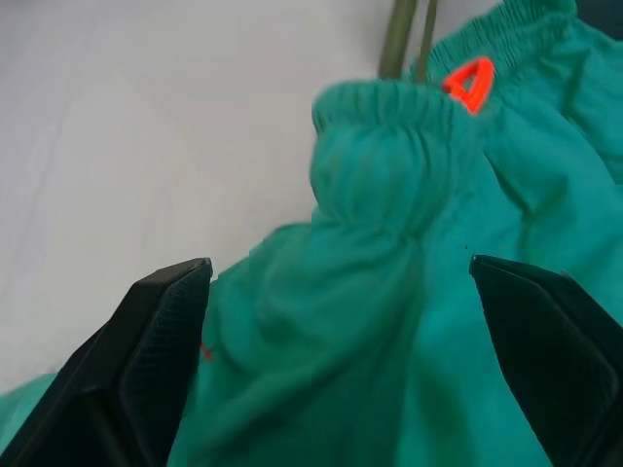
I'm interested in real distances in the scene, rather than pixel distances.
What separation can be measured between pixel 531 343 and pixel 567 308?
0.01 meters

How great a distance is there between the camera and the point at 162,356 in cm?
7.1

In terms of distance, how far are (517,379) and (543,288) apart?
2.3 centimetres

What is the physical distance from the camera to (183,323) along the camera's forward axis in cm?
8.3

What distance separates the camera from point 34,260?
273 millimetres

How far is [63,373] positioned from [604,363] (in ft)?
0.28

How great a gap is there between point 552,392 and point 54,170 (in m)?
0.37

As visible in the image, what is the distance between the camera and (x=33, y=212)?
0.982 ft

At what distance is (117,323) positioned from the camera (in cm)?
6.8

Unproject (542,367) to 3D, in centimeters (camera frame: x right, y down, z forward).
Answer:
(4.5, 2.6, 7.4)

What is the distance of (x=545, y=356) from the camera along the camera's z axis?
74mm

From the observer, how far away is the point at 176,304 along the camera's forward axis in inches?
3.12

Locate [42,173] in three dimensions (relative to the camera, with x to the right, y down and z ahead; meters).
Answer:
(-0.228, -0.053, 0.321)

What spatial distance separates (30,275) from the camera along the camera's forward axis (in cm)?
26.6

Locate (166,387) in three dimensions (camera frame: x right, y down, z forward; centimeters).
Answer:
(-2.8, 2.9, 7.3)

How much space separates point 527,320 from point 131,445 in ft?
0.26

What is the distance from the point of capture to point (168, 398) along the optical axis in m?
0.07
